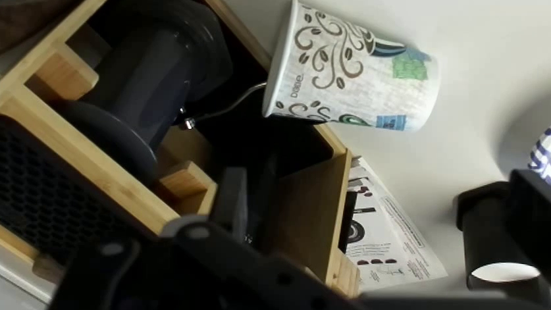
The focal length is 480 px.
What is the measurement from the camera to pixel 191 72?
35.4 cm

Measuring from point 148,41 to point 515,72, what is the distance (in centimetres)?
26.6

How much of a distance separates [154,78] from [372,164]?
22.4 centimetres

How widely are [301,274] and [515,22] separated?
0.306 meters

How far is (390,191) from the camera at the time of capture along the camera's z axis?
467mm

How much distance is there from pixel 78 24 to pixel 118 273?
0.205 metres

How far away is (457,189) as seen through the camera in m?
0.445

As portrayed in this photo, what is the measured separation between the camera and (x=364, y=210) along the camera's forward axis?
482mm

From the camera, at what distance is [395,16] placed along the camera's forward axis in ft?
1.136

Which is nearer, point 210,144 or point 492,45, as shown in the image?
point 492,45

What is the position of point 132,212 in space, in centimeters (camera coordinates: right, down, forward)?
(-7.6, 3.1, 25.9)

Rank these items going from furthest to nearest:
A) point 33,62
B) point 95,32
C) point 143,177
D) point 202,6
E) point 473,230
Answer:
point 473,230, point 95,32, point 202,6, point 143,177, point 33,62

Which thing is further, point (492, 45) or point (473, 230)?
point (473, 230)

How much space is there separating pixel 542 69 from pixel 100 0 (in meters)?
0.304

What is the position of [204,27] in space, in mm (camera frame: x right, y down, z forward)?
(-51, -93, 347)

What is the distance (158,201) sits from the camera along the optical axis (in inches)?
10.30

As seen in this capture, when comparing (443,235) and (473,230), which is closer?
(473,230)

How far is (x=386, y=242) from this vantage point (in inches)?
19.87

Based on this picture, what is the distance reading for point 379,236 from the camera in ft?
1.644

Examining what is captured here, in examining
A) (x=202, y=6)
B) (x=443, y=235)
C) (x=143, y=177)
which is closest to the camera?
(x=143, y=177)

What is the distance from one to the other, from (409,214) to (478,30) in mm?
206

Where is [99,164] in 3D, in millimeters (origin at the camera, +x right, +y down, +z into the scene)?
(-89, 4, 245)

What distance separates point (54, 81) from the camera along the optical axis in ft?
0.850
